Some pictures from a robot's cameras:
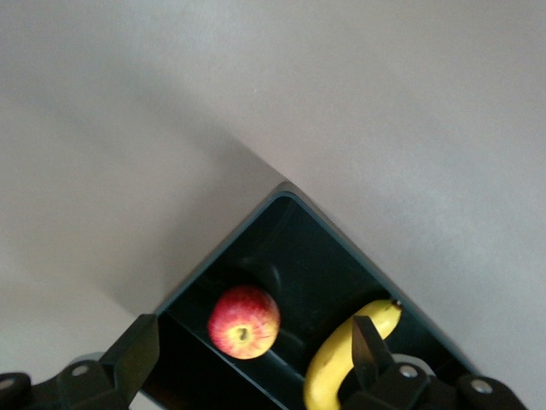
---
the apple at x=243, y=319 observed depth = 32.7 centimetres.
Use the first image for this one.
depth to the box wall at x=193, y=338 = 40.8 centimetres.
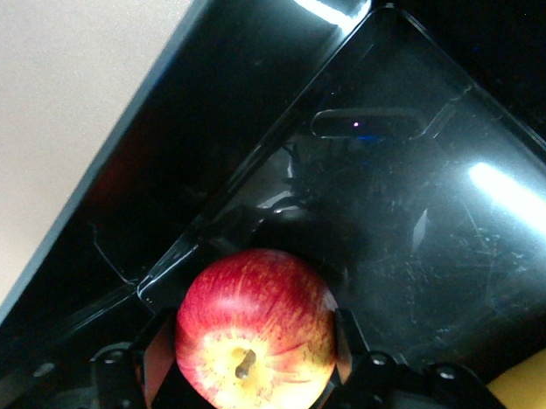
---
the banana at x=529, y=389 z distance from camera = 14.7 centimetres.
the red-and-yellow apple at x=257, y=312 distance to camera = 12.5 centimetres.
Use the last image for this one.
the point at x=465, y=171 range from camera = 15.5 centimetres.
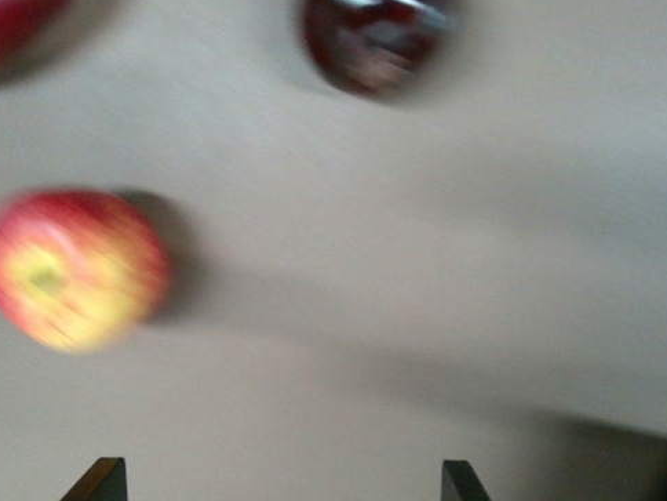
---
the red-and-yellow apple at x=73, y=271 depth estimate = 22.2 centimetres.
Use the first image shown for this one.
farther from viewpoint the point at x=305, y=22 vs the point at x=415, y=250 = The point at x=415, y=250.
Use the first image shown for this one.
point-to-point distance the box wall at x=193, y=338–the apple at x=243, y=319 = 11.8 centimetres.
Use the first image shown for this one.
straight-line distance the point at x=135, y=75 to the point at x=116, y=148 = 7.8 centimetres.
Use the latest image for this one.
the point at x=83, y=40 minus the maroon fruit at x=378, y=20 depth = 6.4 centimetres.
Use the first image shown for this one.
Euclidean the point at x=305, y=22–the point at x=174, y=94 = 14.8 centimetres.
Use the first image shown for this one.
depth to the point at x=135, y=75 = 33.4 centimetres.
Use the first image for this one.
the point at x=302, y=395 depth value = 42.4 centimetres.
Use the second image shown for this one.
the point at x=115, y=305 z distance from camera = 20.2 centimetres.
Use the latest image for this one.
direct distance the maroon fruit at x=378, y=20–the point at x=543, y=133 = 9.5 centimetres.
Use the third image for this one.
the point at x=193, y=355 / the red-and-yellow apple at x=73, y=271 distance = 9.1 centimetres.
